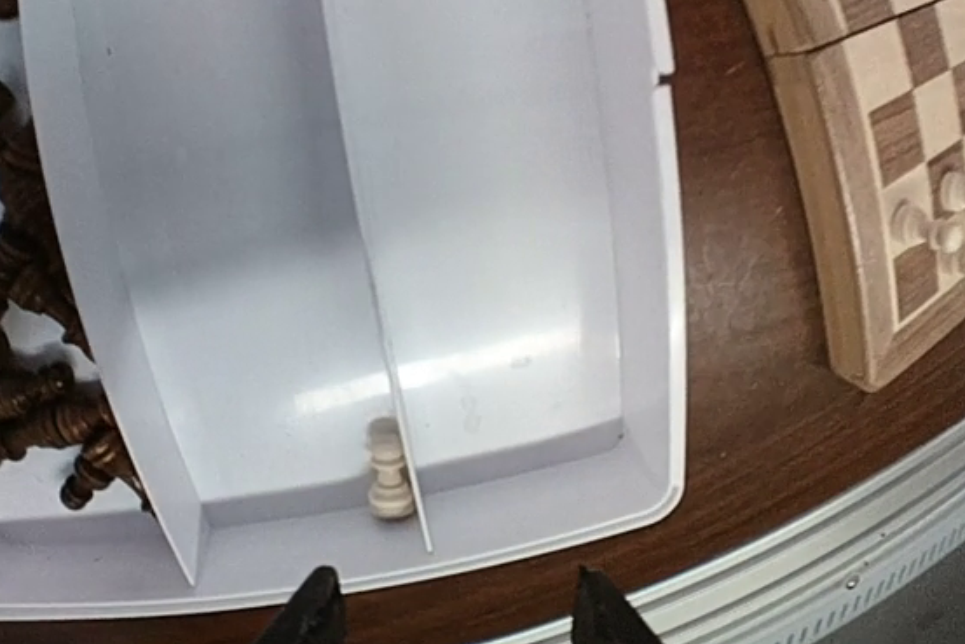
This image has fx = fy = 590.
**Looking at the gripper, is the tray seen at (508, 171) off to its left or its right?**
To line up with the tray seen at (508, 171), the gripper must shift right.

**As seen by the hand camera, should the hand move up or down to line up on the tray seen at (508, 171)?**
For pointing at the tray seen at (508, 171), the required shift in the wrist image is up.

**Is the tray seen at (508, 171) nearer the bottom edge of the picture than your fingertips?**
No.

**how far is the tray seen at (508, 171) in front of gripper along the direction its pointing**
The approach-axis offset between the TCP and the tray seen at (508, 171) is 11.2 cm.

